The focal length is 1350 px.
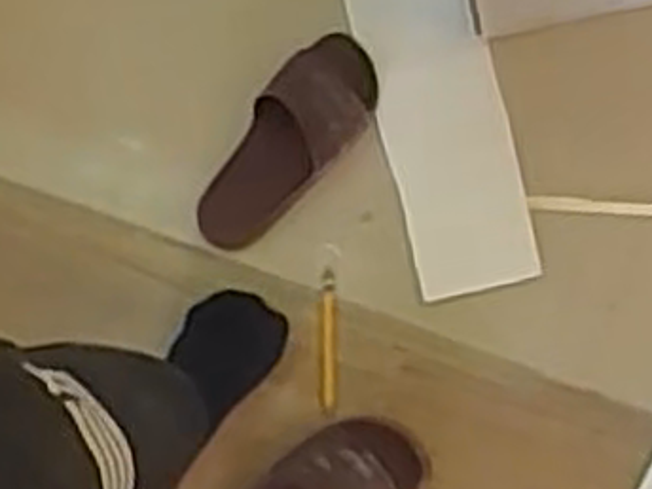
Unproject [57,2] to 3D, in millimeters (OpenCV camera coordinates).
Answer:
(-288, -261, 1507)

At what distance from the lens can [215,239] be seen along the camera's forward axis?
133.0 centimetres

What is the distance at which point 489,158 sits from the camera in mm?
1295

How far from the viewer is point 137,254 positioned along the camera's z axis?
1.346 meters

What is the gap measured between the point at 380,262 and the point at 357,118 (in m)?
0.142

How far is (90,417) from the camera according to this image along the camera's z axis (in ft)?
2.418

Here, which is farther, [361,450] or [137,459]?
[361,450]

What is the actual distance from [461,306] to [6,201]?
0.469m

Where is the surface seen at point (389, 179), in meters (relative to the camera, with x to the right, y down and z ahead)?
(0.062, -0.064, 1.313)

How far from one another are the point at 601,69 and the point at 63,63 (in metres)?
0.578

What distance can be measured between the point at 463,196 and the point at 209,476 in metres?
0.356

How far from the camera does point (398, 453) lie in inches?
48.91

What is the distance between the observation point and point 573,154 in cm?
129.1

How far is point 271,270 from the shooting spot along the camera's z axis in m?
1.318

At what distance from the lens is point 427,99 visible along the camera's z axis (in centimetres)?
131.1

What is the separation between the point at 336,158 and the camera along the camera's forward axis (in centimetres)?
131.7

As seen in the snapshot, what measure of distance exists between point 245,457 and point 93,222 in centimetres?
28.8

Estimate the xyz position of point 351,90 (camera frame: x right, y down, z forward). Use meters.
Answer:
(0.026, -0.151, 1.323)

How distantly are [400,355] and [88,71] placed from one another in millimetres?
474
